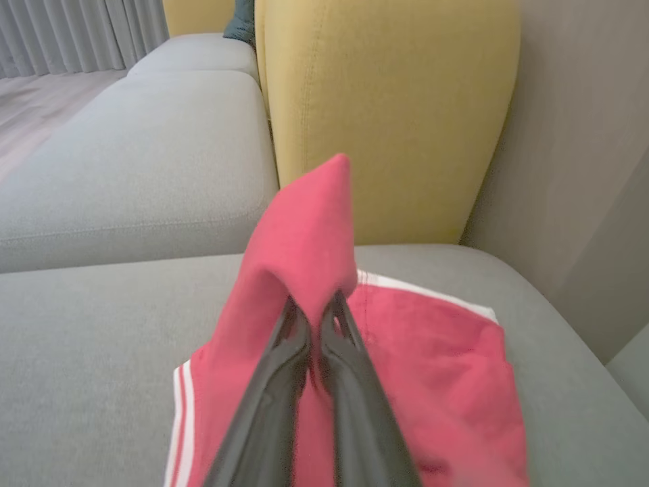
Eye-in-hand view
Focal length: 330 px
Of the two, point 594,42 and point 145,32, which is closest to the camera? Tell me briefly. Should be point 594,42.
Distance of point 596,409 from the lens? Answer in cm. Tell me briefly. That's 27.8 cm.
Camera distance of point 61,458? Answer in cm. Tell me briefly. Its depth is about 21.1 cm.
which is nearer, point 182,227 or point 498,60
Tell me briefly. The nearer one is point 498,60.
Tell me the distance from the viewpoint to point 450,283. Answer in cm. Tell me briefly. Point 450,283 sits about 40.5 cm away.
